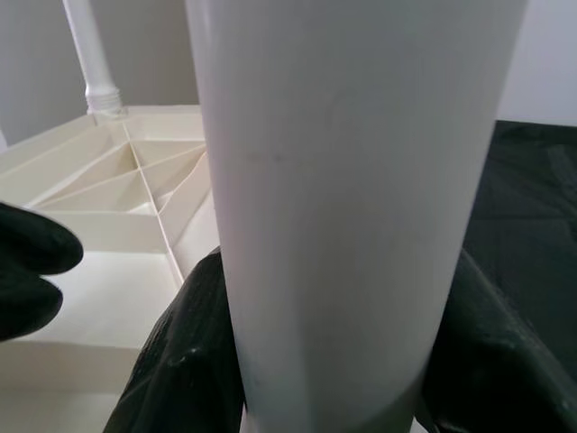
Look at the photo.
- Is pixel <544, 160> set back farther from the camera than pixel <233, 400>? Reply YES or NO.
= YES
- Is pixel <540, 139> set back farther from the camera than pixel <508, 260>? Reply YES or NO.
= YES
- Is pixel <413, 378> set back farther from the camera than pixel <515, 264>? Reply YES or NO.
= NO
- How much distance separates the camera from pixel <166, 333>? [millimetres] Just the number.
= 59
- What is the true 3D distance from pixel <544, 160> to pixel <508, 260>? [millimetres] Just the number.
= 272
